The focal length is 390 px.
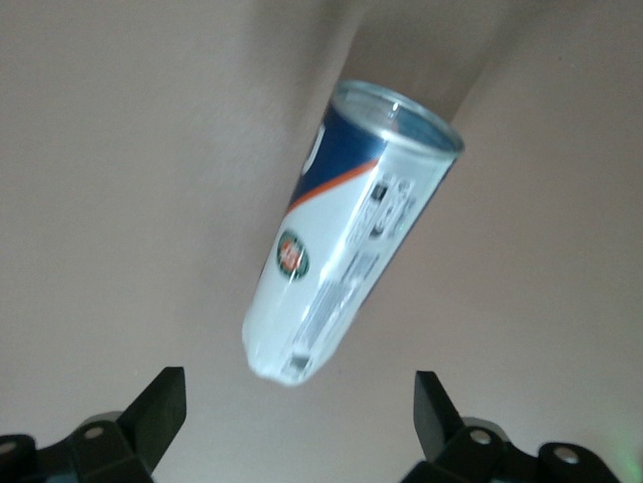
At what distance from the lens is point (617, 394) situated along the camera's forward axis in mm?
410

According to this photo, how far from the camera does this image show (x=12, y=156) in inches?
10.17

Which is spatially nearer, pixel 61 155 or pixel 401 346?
pixel 61 155

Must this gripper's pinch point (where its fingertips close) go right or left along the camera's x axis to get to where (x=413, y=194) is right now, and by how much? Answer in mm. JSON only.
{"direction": "right", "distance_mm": 54}

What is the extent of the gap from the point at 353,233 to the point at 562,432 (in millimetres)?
432

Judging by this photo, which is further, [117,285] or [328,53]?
[117,285]

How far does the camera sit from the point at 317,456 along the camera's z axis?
504 millimetres

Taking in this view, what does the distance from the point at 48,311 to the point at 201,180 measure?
21.0cm

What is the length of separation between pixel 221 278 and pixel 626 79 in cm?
30.3

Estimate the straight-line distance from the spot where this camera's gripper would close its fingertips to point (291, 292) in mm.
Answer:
80

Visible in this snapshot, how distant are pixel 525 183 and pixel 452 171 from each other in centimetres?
5.2

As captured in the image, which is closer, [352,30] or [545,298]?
[352,30]

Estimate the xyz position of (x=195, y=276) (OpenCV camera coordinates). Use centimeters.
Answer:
(-10.6, 2.5, 32.0)

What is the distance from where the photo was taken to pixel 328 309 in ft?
0.781

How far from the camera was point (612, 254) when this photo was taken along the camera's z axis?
0.981 ft

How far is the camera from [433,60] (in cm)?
21.9

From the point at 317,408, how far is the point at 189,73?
358 mm

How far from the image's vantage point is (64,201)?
0.916 feet

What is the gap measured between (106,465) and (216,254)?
8.93 inches

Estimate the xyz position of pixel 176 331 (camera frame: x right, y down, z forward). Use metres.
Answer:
(-0.138, 0.080, 0.361)

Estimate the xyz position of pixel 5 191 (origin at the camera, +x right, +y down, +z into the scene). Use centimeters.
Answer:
(-22.7, -3.8, 27.5)

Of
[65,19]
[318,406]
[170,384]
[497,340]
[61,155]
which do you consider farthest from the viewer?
[318,406]

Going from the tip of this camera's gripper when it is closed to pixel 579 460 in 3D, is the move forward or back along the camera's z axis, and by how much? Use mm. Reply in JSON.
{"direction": "back", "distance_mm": 70}

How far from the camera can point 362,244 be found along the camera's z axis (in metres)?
0.207

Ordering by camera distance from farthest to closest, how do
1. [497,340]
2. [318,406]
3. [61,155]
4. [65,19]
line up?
[318,406] → [497,340] → [61,155] → [65,19]

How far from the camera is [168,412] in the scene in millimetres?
135

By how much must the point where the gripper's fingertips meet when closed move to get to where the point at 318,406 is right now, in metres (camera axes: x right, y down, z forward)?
(0.004, 0.116, 0.268)
